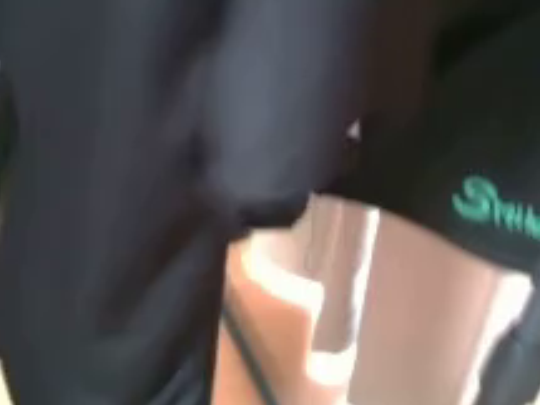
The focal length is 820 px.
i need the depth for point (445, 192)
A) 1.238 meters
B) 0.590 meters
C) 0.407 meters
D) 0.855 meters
B

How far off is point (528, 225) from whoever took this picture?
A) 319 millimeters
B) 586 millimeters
B

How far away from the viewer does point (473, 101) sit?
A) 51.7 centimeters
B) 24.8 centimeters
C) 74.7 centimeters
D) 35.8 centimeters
A

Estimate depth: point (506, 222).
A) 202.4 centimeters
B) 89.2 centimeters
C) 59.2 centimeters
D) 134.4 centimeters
C

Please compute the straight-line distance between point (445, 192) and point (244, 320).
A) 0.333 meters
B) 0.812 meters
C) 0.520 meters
B

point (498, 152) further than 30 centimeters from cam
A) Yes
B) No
A

